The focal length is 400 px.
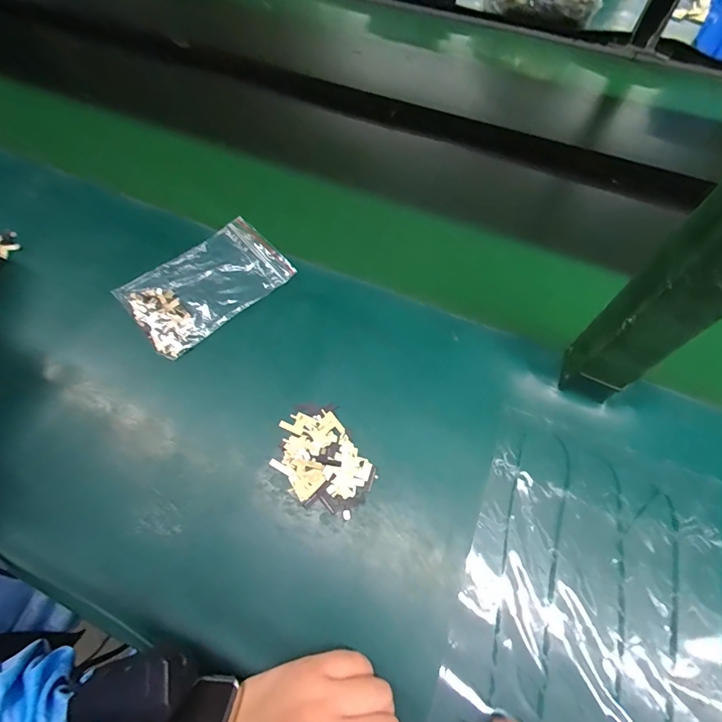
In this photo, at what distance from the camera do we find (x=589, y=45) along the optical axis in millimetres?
657

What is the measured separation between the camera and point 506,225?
779mm

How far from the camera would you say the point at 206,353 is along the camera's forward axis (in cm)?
37.3

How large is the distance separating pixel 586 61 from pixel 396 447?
0.742 meters

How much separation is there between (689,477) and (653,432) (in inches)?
1.68

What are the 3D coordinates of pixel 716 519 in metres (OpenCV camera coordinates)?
(0.282, 0.125, 0.319)

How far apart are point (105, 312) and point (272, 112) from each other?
0.642 m

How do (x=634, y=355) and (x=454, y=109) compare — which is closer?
(x=634, y=355)

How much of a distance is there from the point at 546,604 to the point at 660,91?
80.5 cm

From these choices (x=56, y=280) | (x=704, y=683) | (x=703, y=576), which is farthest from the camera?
(x=56, y=280)

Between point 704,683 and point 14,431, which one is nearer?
point 704,683

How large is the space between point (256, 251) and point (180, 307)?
0.097 meters

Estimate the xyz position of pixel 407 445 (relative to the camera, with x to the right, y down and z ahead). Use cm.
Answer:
(4.0, 7.2, 34.4)

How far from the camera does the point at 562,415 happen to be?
1.159 ft

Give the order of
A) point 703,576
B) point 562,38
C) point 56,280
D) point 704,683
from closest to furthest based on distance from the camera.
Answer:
point 704,683 → point 703,576 → point 56,280 → point 562,38

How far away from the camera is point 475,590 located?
0.296 m

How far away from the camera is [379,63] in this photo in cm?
65.5

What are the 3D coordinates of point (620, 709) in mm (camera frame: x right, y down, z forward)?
(171, 230, 265)

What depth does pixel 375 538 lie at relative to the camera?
309mm

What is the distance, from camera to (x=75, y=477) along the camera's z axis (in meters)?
0.310

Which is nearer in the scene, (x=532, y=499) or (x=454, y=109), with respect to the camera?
(x=532, y=499)

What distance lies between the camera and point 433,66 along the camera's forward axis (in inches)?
25.80

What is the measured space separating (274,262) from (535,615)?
0.376m
